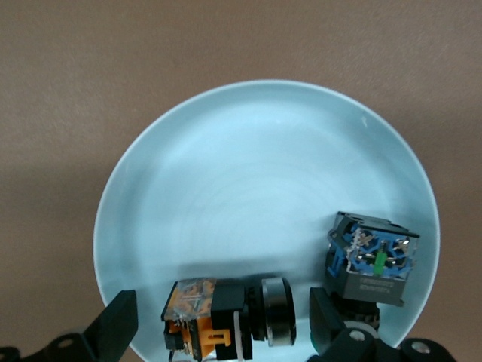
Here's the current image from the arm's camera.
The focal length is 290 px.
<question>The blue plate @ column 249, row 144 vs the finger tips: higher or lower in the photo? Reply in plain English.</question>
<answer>In the photo, the blue plate @ column 249, row 144 appears higher than the finger tips.</answer>
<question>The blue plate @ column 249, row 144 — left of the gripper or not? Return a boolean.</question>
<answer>false</answer>
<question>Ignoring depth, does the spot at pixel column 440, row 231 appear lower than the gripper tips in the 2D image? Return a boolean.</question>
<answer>False.</answer>
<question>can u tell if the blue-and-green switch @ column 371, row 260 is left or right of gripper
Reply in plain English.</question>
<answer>Right, no doubt.</answer>
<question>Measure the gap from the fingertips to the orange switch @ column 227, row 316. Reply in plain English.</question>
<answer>Estimated at 2.2 centimetres.</answer>
